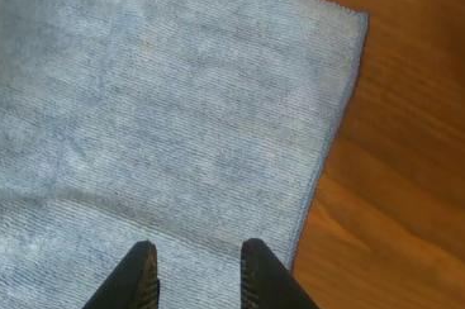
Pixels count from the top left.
<question>How much do the fingers need to go left or right to get in line with the cloth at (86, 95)?
A. left: 6.5 cm
B. right: 6.5 cm</question>
<answer>A. left: 6.5 cm</answer>
<question>How far should I advance the hand so its fingertips are level with the cloth?
A. 31.6 cm
B. 63.1 cm
C. 8.0 cm
D. 15.9 cm</question>
<answer>D. 15.9 cm</answer>
